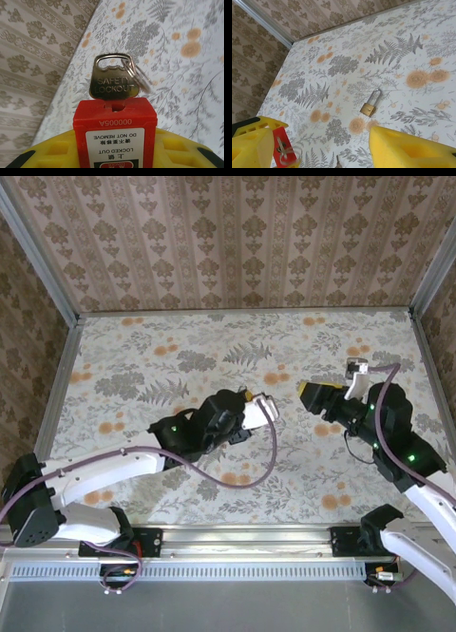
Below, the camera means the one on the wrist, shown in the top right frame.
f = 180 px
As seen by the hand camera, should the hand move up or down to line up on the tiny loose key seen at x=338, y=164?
down

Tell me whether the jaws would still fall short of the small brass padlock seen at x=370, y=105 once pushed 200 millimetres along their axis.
yes

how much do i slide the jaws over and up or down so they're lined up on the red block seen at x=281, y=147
left: 40 millimetres; down: 78 millimetres

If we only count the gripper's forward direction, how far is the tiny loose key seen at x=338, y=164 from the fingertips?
192 millimetres

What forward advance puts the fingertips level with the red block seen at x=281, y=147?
59 millimetres

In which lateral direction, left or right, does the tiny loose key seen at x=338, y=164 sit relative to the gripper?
right

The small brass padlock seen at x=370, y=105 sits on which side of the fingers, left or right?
right

